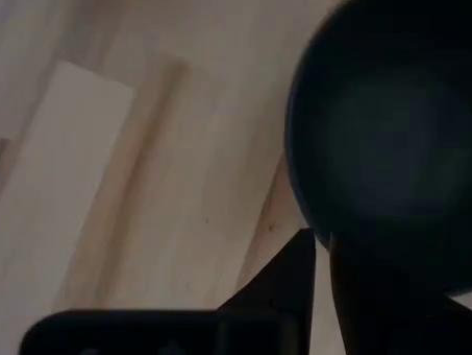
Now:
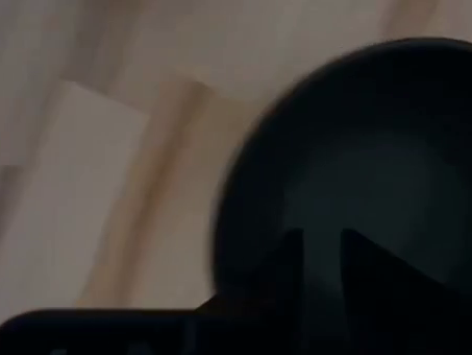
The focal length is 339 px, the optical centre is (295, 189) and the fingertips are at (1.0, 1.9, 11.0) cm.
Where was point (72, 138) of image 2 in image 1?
[64, 112]
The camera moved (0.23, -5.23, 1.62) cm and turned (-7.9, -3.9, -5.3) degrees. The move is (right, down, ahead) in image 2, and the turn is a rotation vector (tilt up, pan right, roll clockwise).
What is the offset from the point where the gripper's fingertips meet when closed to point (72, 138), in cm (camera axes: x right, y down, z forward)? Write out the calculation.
In image 1: (64, 112)
Lens distortion: small
Corrected for the turn = (64, 112) rotated by (7.9, 3.9, 5.3) degrees = (97, 45)
Parallax in y = 45 - 138 = -93 px
Pixels from centre = 45 - 189 = -144 px
Depth = (focal length * move down - pixels from centre * move ahead) / parallax = (339 * (-5.23) - (-144) * 1.62) / (-93) = (-1772.97 - (-233.28)) / (-93) = -1539.69 / (-93) = 16.6 cm
Right of the camera ≈ -11.1 cm
Down from the camera ≈ -2.5 cm
From the fingertips = (right, down, depth) - fingertips = (-11.1, -2.5, 16.6) - (1.0, 1.9, 11.0) = (-12.1, -4.4, 5.6) cm
Would the fingertips close on that exact spot? no
